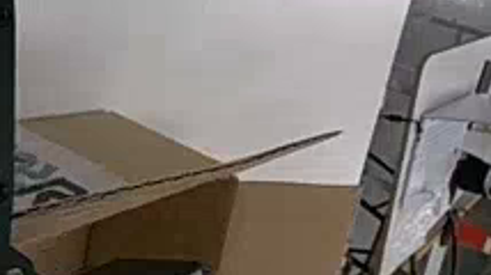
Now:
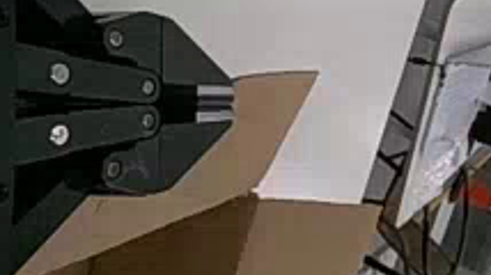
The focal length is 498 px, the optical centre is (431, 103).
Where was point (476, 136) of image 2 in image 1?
[458, 183]
